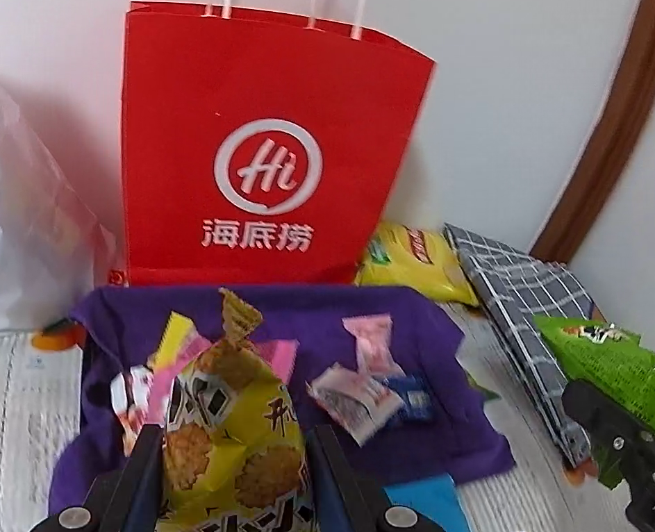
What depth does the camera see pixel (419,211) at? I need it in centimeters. 57 cm.
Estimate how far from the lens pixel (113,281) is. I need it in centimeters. 39 cm.
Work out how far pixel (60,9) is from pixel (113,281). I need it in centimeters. 27 cm.
